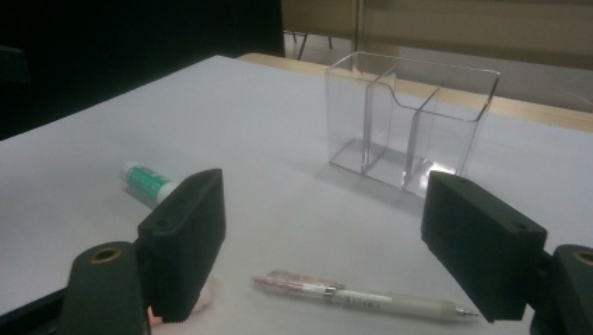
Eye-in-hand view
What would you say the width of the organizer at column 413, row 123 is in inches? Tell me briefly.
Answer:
5 in wide.
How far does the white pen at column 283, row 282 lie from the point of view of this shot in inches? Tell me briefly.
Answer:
Depth: 9 in.
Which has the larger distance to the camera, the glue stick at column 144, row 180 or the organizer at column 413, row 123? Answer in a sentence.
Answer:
The more distant is the glue stick.
